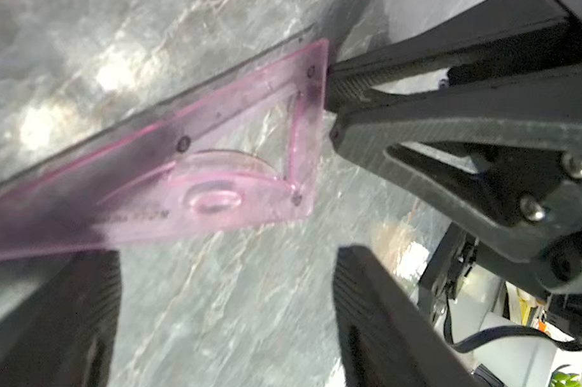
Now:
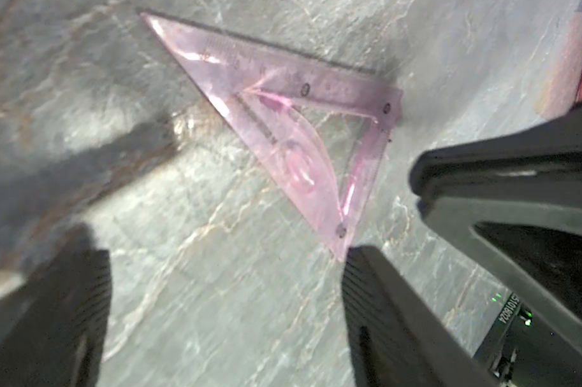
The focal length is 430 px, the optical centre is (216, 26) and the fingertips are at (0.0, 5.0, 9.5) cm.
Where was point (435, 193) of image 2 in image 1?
[345, 122]
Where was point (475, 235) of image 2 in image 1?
[390, 157]
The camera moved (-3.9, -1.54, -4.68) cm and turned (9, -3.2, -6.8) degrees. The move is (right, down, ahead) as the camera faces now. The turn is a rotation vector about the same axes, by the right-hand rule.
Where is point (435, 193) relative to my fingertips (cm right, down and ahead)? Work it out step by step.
Same point in image 1: (345, 122)
Lens distortion: small
Without the rotation = (345, 122) rotated by (-9, 3.2, 6.8) degrees = (362, 216)
Disparity in x = 362 - 435 = -73 px
Pixels from centre = 362 - 216 = 146 px
Depth = (focal length * move right - pixels from centre * move ahead) / disparity = (430 * (-3.9) - 146 * (-4.68)) / (-73) = (-1677 - (-683.28)) / (-73) = -993.72 / (-73) = 13.6 cm
Right of the camera ≈ 6.9 cm
Down from the camera ≈ 5.0 cm
From the fingertips = (right, down, depth) - fingertips = (6.9, 5.0, 13.6) - (0.0, 5.0, 9.5) = (6.9, 0.0, 4.1) cm
Would the fingertips close on that exact spot? no
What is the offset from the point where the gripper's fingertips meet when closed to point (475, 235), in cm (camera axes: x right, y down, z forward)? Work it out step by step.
Same point in image 1: (390, 157)
Lens distortion: small
Without the rotation = (390, 157) rotated by (-9, 3.2, 6.8) degrees = (409, 263)
Disparity in x = 409 - 475 = -66 px
Pixels from centre = 409 - 216 = 193 px
Depth = (focal length * move right - pixels from centre * move ahead) / disparity = (430 * (-3.9) - 193 * (-4.68)) / (-66) = (-1677 - (-903.24)) / (-66) = -773.76 / (-66) = 11.7 cm
Right of the camera ≈ 7.0 cm
Down from the camera ≈ 5.4 cm
From the fingertips = (right, down, depth) - fingertips = (7.0, 5.4, 11.7) - (0.0, 5.0, 9.5) = (7.0, 0.4, 2.2) cm
Would the fingertips close on that exact spot? no
